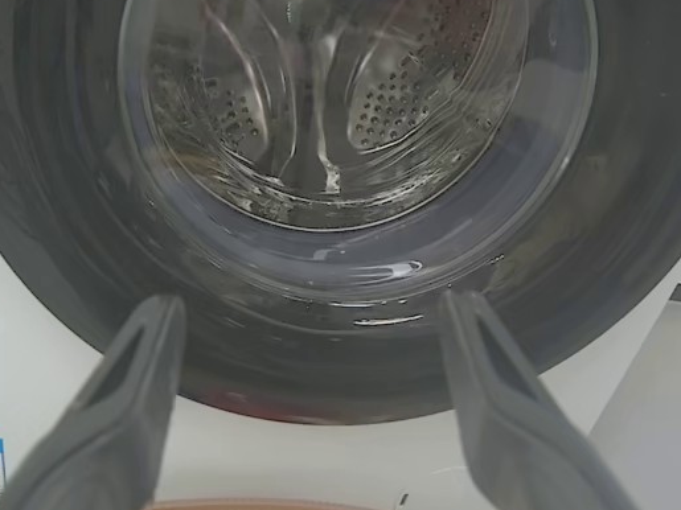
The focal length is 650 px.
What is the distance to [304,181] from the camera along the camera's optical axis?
502mm

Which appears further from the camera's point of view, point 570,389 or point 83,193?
point 570,389

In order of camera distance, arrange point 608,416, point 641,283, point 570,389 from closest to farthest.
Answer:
point 641,283 < point 570,389 < point 608,416

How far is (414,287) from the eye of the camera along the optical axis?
494 millimetres

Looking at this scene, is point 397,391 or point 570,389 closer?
point 397,391

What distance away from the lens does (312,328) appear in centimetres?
48.2

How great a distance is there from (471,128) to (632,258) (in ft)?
0.493

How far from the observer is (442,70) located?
46.4cm

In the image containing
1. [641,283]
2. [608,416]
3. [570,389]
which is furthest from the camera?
[608,416]

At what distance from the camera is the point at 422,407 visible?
50.0 cm

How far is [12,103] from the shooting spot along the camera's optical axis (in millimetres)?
374

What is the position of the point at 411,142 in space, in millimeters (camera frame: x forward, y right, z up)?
(500, 54, 86)

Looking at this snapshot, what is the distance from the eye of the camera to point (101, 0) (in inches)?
14.78

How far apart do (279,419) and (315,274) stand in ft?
0.385

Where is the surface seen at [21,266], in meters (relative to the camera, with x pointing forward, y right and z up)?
(0.423, -0.210, -0.008)

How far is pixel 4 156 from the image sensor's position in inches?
15.13

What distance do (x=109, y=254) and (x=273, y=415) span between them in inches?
6.93

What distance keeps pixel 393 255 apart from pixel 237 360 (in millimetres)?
147

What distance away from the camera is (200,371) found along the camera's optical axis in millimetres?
477

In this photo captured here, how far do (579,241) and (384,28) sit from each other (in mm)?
201

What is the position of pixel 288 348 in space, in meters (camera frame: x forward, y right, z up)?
(0.480, -0.039, -0.070)

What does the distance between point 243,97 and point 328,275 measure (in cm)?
14.9

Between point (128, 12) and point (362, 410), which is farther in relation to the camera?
point (362, 410)
